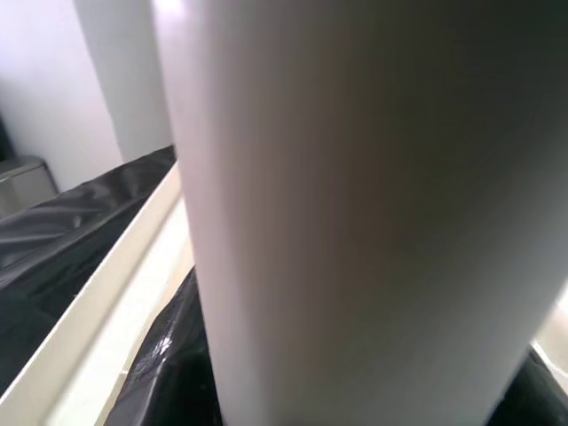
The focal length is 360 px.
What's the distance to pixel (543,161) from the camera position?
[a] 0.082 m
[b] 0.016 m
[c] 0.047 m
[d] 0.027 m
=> [c]
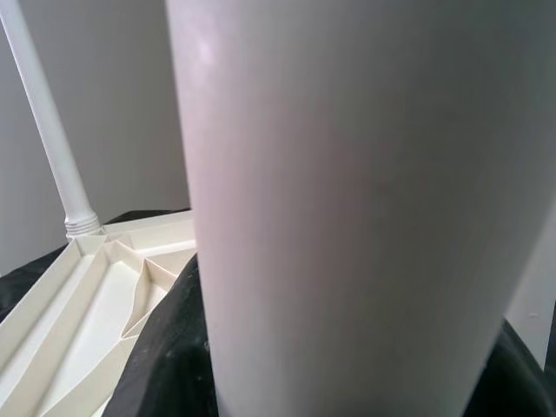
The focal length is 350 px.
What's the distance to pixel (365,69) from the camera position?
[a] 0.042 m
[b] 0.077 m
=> [a]
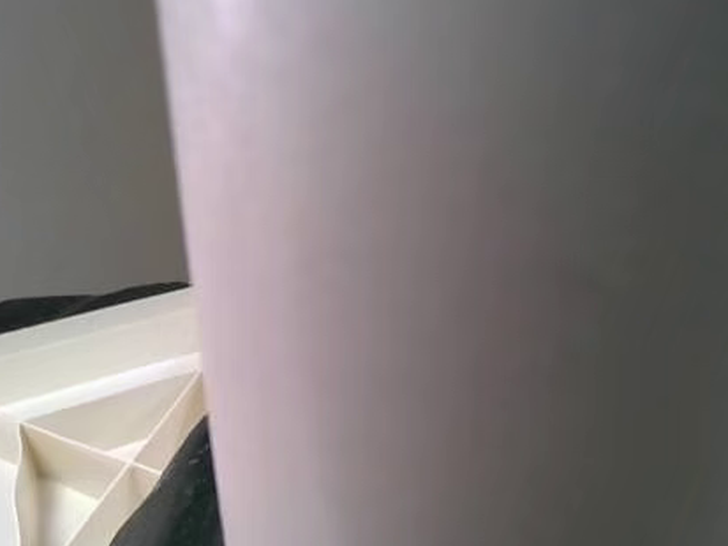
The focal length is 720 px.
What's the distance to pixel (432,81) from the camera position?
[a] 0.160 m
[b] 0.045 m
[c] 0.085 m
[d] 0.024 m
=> [b]
